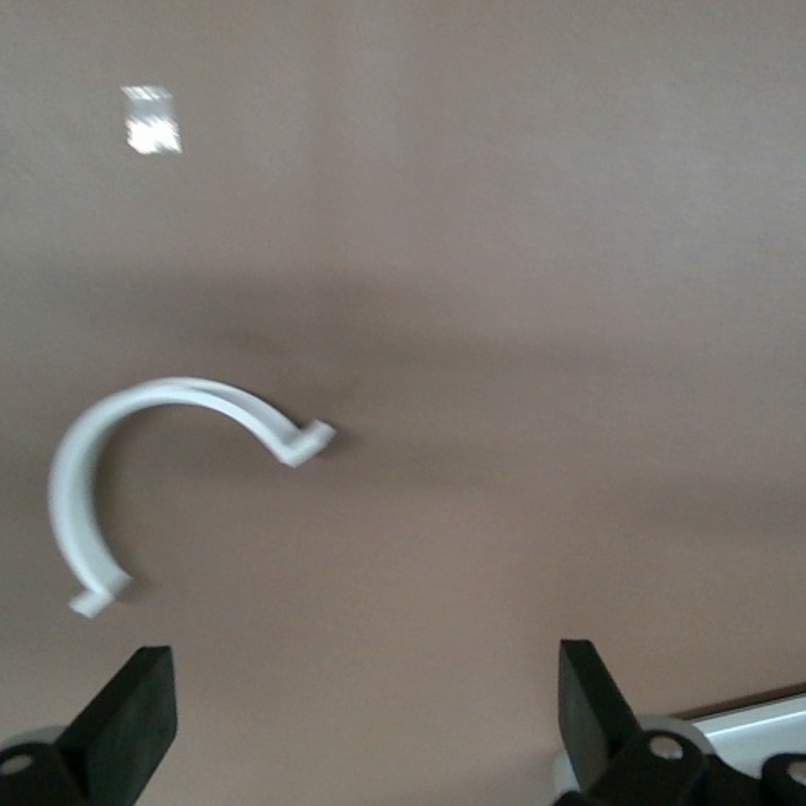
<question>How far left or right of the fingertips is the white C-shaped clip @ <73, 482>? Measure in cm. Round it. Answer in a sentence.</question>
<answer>To be in line with the white C-shaped clip @ <73, 482>, the fingertips should slide 19 cm left.</answer>
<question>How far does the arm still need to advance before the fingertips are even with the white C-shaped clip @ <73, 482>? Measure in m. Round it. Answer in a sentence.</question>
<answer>Moving straight along its axis, the tool tip reaches the level of the white C-shaped clip @ <73, 482> after 0.22 m.</answer>
